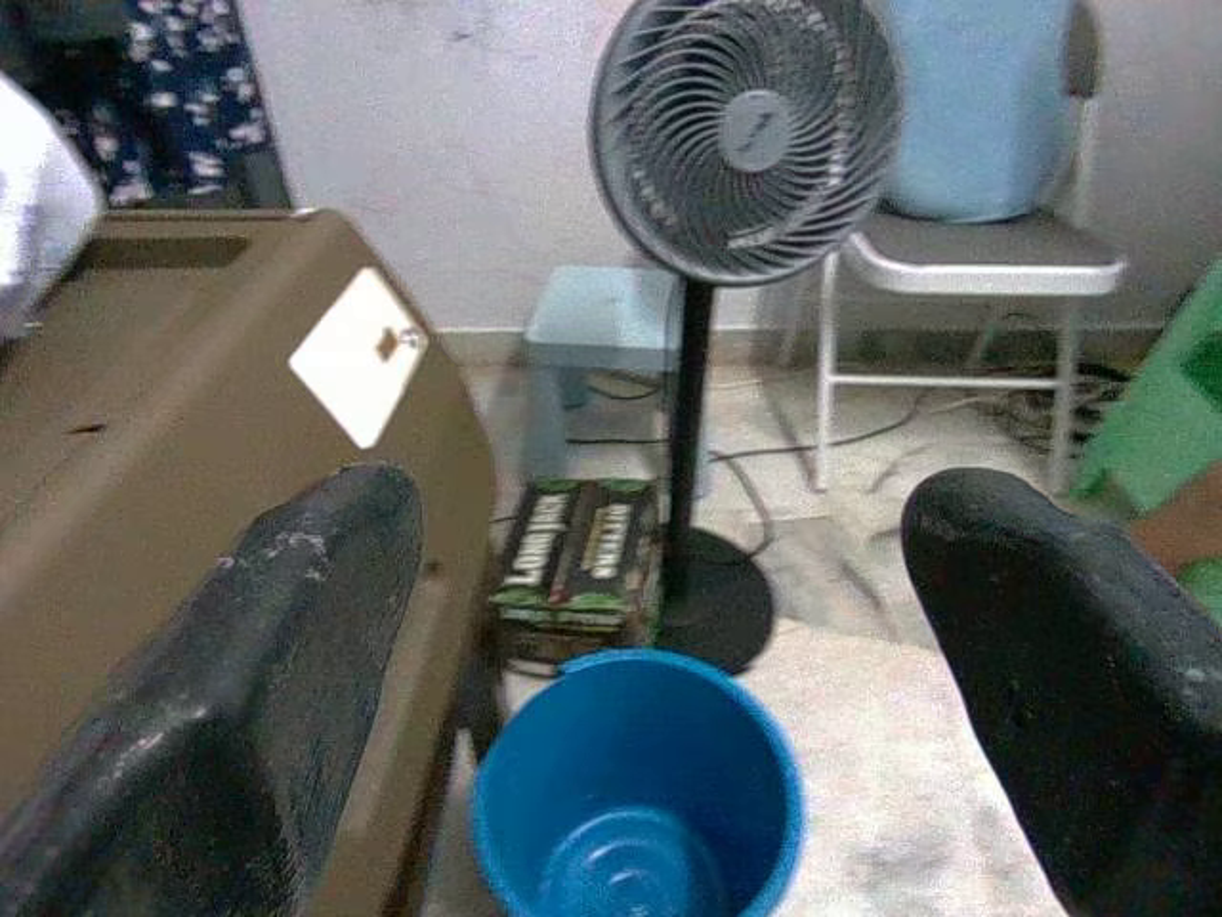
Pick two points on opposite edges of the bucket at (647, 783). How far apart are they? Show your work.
Actual size ≈ 27.0 cm
Edges: (474, 783), (800, 783)
Size in the image = 800 - 474 = 326 px
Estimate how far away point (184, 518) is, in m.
0.244
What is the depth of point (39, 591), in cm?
20.0
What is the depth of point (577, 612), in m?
0.889
